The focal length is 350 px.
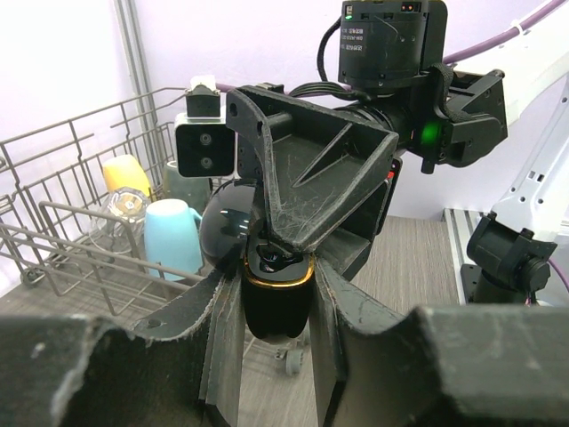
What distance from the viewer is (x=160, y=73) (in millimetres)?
828

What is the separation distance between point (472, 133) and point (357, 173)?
158mm

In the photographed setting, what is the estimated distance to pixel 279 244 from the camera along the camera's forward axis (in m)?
0.12

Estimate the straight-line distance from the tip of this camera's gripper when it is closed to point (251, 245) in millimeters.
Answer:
26

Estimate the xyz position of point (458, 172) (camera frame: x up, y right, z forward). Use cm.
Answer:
(9.1, 36.3, 72.8)

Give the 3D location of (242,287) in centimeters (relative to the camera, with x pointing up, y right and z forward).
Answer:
(-2.5, -1.5, 12.3)

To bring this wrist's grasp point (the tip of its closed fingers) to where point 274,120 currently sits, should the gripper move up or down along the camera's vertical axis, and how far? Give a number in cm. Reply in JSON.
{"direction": "up", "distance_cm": 6.6}

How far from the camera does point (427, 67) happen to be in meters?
0.24

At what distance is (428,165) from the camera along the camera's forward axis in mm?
274

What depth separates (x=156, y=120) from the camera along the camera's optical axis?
2.828ft

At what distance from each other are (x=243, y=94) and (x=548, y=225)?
393mm

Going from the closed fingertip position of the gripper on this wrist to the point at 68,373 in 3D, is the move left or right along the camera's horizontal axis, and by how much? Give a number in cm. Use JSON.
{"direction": "left", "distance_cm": 1.6}

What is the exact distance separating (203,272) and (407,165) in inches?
18.79

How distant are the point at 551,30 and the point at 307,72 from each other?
0.50 metres

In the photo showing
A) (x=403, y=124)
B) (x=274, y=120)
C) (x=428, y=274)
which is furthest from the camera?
(x=428, y=274)

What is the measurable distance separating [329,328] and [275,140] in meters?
0.12

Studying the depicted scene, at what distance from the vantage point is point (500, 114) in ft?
0.88

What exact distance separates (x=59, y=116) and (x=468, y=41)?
30.12 inches

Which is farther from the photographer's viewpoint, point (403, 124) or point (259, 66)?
point (259, 66)

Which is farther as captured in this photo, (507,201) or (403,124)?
(507,201)

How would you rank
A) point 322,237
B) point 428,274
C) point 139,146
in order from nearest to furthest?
point 322,237 → point 428,274 → point 139,146

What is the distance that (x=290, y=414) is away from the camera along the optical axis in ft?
1.26

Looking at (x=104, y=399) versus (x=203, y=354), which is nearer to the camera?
(x=104, y=399)

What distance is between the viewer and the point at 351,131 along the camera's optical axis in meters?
0.17

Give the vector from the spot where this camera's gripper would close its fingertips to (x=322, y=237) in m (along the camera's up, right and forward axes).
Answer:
(0.010, 0.017, -0.022)

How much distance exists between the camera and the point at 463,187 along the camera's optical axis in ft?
2.43

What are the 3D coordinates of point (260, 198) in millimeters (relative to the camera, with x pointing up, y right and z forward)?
(7, -10, 140)
